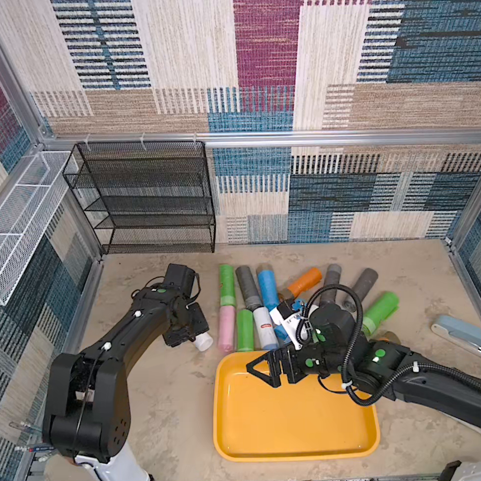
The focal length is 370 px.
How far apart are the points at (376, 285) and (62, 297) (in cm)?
91.2
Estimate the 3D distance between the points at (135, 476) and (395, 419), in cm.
57.9
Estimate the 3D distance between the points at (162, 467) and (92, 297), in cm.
55.6
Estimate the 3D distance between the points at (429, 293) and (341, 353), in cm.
63.3
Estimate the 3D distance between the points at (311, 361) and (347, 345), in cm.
9.4
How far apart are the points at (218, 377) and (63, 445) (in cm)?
41.7
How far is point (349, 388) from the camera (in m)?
0.593
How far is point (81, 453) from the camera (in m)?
0.514
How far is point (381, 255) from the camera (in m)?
1.201
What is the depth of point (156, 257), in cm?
120.7
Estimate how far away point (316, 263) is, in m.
1.178
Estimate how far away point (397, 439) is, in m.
0.847
